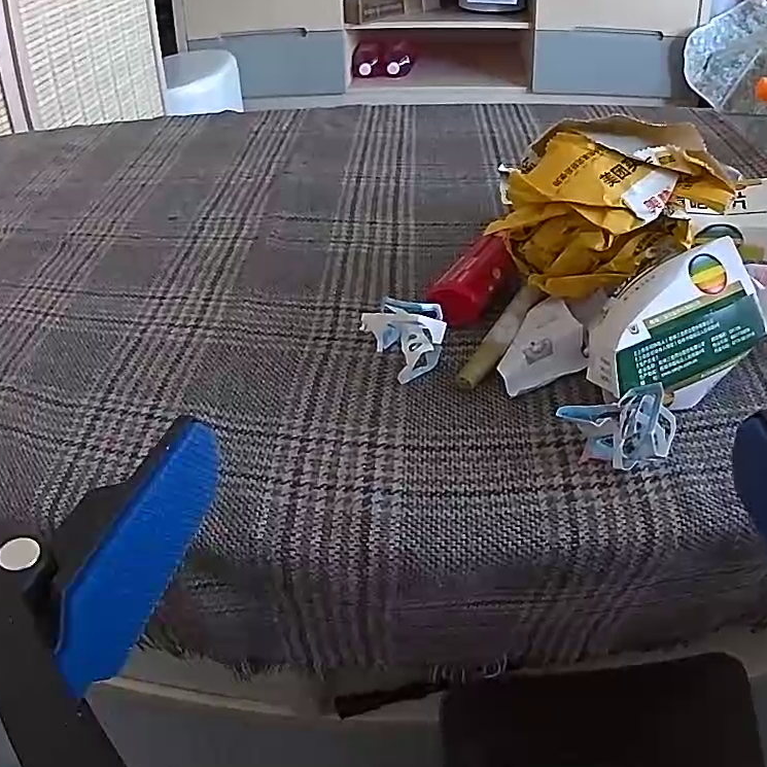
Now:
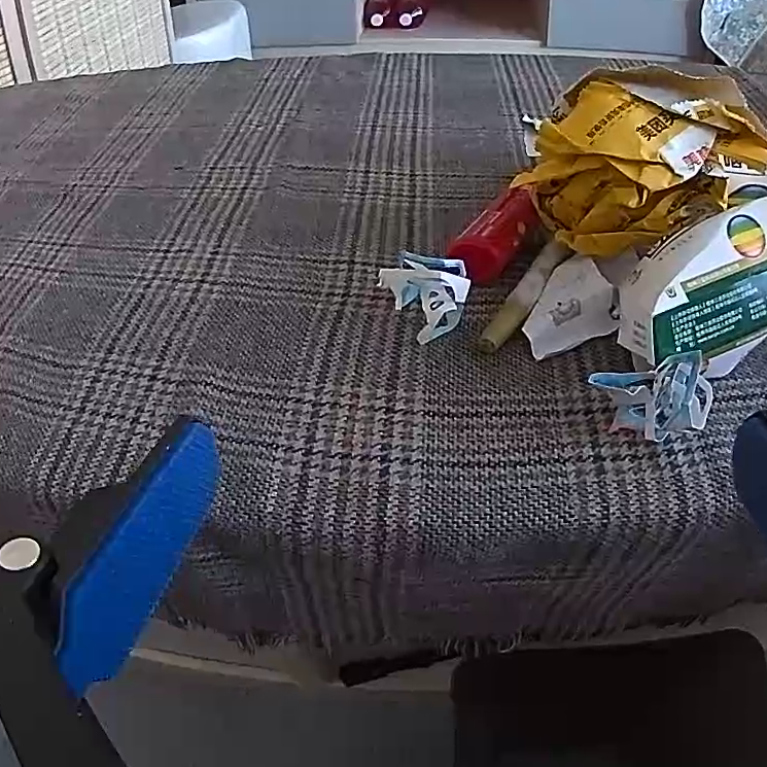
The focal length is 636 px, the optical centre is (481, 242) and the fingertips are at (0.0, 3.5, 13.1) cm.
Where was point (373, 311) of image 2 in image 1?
[356, 353]
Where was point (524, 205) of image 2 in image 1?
[499, 251]
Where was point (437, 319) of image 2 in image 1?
[416, 360]
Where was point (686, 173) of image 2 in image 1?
[647, 216]
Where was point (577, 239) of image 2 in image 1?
[548, 282]
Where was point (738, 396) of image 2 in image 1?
[705, 427]
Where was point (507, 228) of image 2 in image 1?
[482, 273]
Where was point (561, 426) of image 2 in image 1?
[534, 458]
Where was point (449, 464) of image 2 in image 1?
[427, 494]
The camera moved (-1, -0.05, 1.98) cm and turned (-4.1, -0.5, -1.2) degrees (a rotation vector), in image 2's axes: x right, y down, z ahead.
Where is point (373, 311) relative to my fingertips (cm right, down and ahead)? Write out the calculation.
In image 1: (356, 353)
Lens distortion: too large to triangulate
Depth ≈ 33.0 cm
Right of the camera = (x - centre x) · depth / focal length = (373 - 481) · 33.0 / 636 = -5.6 cm
Down from the camera = (y - centre y) · depth / focal length = (311 - 242) · 33.0 / 636 = 3.6 cm
From the fingertips = (right, down, depth) - fingertips = (-5.6, 3.6, 33.0) - (0.0, 3.5, 13.1) = (-5.6, 0.1, 19.9) cm
Between the fingers? no
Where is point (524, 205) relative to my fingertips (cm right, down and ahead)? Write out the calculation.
In image 1: (499, 251)
Lens distortion: small
Without the rotation = (499, 251) rotated by (4.1, 0.5, 1.2) degrees = (505, 206)
Disparity in x = 505 - 524 = -19 px
Pixels from centre = 505 - 481 = 24 px
Depth = (focal length · move right - pixels from centre · move ahead) / disparity = (636 · (-1) - 24 · 1.98) / (-19) = (-636 - 47.52) / (-19) = -683.52 / (-19) = 36.0 cm
Right of the camera = (x - centre x) · depth / focal length = (524 - 481) · 36.0 / 636 = 2.4 cm
Down from the camera = (y - centre y) · depth / focal length = (205 - 242) · 36.0 / 636 = -2.1 cm
From the fingertips = (right, down, depth) - fingertips = (2.4, -2.1, 36.0) - (0.0, 3.5, 13.1) = (2.4, -5.6, 22.9) cm
Between the fingers? no
